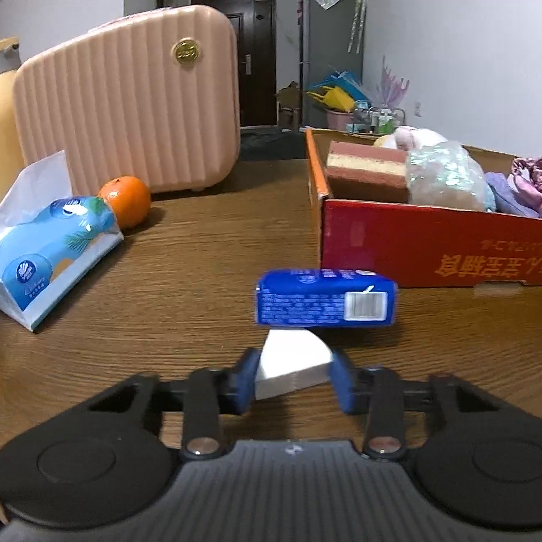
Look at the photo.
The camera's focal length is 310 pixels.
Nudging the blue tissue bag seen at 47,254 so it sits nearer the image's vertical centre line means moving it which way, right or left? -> right
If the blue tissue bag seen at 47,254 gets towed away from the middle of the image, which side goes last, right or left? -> right
